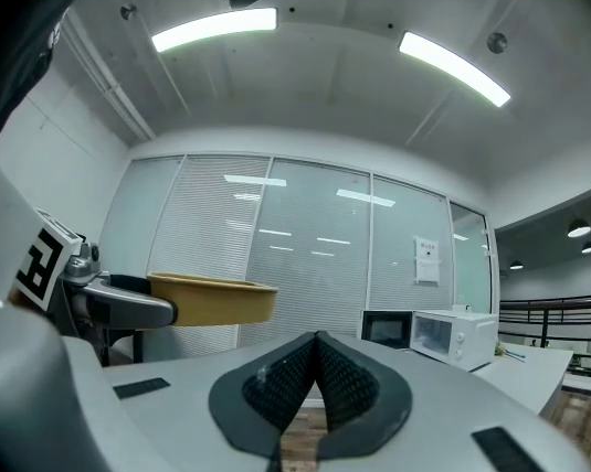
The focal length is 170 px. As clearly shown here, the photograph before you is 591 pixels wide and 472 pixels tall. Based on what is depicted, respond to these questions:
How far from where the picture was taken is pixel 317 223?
151.1 cm

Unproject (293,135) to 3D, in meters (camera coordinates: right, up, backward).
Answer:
(-0.047, 1.184, -1.822)

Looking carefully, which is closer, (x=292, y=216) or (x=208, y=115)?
(x=292, y=216)

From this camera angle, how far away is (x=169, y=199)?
1625 millimetres

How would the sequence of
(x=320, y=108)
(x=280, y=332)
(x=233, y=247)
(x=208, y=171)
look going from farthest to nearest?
(x=320, y=108) > (x=208, y=171) > (x=233, y=247) > (x=280, y=332)

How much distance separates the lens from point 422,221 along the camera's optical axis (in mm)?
1499

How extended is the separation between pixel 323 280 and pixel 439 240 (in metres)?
1.365

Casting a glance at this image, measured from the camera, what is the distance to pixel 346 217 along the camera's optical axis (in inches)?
59.90

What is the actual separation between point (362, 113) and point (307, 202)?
5.387ft

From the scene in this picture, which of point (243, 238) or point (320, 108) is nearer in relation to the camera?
point (243, 238)

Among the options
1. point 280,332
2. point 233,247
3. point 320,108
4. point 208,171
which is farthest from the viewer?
point 320,108

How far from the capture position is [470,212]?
5.160ft

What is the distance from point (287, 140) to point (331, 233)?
1.196 m

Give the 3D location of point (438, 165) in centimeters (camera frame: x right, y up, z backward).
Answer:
(190.2, 100.8, -172.6)

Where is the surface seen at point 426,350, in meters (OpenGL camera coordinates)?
(0.751, -0.664, -0.664)

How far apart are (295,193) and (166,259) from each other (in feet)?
4.649

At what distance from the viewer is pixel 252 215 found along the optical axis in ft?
5.050

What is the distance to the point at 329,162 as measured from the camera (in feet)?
5.508

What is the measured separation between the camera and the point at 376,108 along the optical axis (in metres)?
1.931

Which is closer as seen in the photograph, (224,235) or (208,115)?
(224,235)

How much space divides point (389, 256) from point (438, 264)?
23.80 inches

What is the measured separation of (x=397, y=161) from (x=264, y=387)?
2295mm

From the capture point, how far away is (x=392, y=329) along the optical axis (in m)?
0.775
